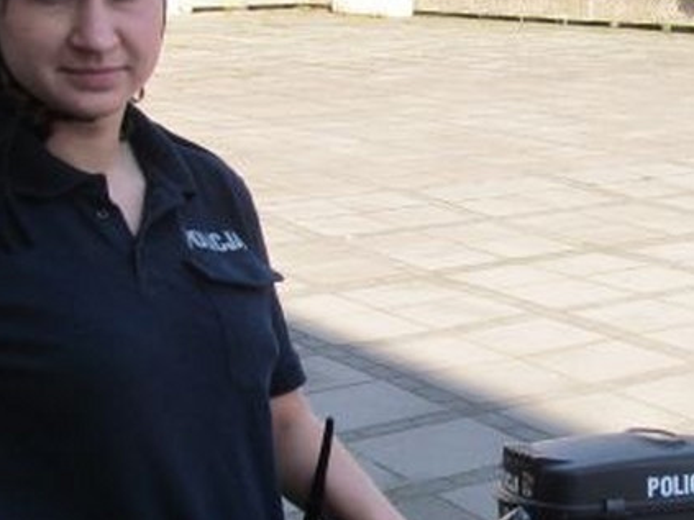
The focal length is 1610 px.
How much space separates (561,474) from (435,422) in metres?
3.80

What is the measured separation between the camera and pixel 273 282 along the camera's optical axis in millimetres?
1920

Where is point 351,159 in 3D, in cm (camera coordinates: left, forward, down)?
(-4, 1278, -79)

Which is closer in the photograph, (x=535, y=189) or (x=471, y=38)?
(x=535, y=189)

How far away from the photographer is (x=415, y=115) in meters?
15.8

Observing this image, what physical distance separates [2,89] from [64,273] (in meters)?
0.22

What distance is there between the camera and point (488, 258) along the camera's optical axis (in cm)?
888

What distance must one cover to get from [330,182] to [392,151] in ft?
5.66

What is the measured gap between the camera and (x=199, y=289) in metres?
1.78

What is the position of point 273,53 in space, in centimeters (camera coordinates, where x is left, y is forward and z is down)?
(107, 2393, -304)

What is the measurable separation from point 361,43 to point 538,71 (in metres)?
5.96

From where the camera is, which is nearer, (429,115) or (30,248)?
(30,248)

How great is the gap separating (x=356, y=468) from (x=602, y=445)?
0.35 m

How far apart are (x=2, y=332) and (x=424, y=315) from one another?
5.96 meters

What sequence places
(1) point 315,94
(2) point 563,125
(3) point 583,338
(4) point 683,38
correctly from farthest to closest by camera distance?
(4) point 683,38 > (1) point 315,94 > (2) point 563,125 > (3) point 583,338

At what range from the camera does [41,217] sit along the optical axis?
1.70 m

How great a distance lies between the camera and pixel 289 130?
582 inches

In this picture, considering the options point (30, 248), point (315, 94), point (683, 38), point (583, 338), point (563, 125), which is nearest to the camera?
point (30, 248)

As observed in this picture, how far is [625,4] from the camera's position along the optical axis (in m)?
28.2

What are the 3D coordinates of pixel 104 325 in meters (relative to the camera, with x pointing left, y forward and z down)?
(0.24, 1.67, 0.07)

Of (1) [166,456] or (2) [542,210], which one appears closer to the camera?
(1) [166,456]

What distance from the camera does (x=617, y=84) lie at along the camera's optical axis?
18.3 m

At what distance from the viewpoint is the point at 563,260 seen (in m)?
8.76
